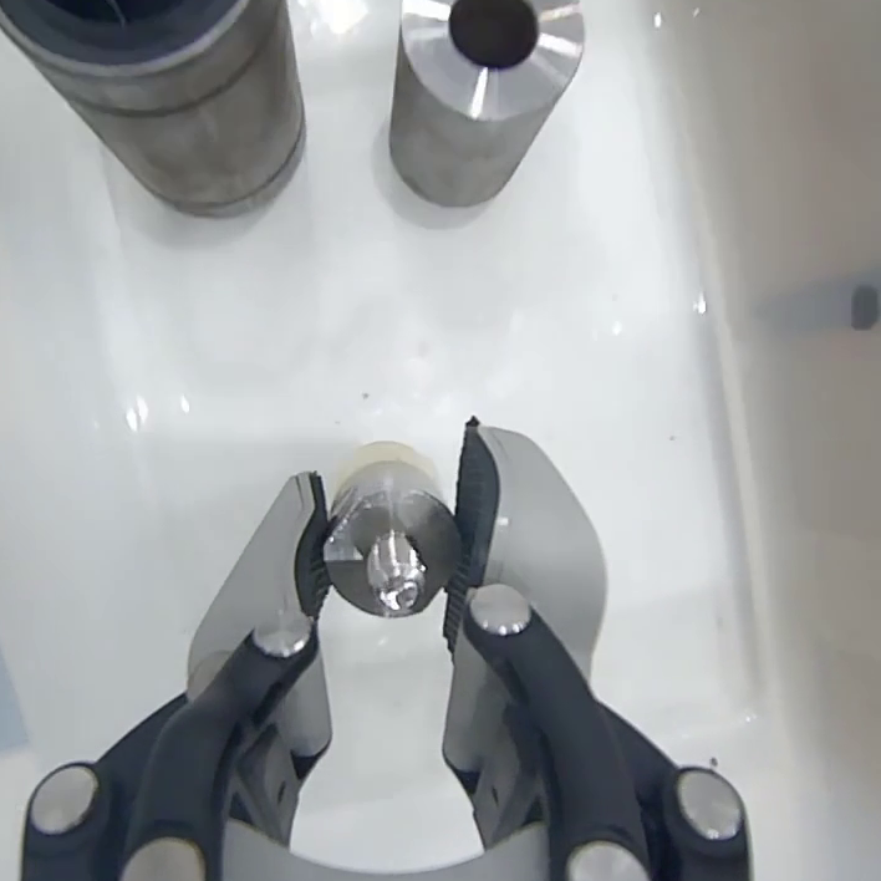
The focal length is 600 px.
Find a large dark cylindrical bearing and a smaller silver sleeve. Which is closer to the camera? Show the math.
Large dark cylindrical bearing: at (148, 30), depth ≈ 9.7 cm
Smaller silver sleeve: at (485, 67), depth ≈ 12.3 cm
Depths: 9.7 < 12.3
Closer to the camera: large dark cylindrical bearing
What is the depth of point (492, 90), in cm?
11.9
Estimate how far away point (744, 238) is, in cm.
15.9
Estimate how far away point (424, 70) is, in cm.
11.8
